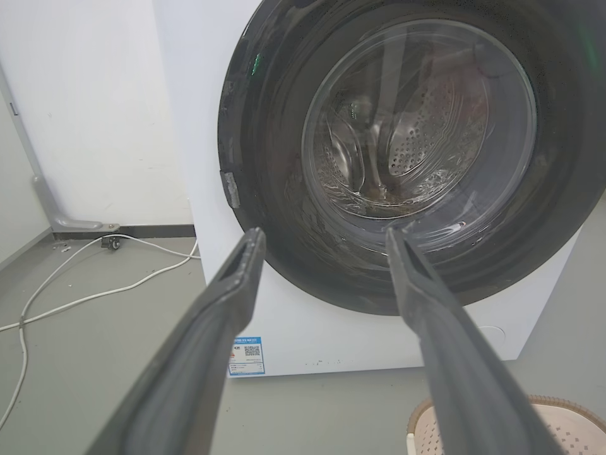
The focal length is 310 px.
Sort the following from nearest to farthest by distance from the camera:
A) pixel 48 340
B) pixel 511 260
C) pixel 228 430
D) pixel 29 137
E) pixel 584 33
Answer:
pixel 584 33 < pixel 511 260 < pixel 228 430 < pixel 48 340 < pixel 29 137

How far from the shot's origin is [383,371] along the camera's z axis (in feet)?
2.166

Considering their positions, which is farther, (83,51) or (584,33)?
(83,51)

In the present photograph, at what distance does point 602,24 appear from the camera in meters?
0.268

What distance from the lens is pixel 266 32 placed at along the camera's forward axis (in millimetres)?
309

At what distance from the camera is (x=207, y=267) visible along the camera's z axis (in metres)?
0.498

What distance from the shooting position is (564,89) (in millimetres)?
319

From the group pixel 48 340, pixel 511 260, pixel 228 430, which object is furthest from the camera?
pixel 48 340

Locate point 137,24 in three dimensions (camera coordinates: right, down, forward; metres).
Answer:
(-0.435, -0.536, 0.822)

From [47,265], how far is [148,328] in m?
0.527

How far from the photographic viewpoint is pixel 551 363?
64.1cm

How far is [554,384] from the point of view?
59.9cm

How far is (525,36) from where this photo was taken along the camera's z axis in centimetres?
29.9

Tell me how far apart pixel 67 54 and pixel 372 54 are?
0.927 meters

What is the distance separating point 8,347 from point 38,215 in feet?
1.534

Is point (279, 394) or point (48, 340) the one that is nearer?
point (279, 394)

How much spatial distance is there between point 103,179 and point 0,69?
39.2cm

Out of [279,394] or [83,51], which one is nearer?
[279,394]

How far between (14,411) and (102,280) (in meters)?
0.416

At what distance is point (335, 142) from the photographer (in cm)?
42.5

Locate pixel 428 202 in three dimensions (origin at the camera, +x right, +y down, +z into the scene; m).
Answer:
(0.199, -0.040, 0.476)

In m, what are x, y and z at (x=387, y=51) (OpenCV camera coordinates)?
(0.098, -0.206, 0.345)

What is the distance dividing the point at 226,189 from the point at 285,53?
171 millimetres
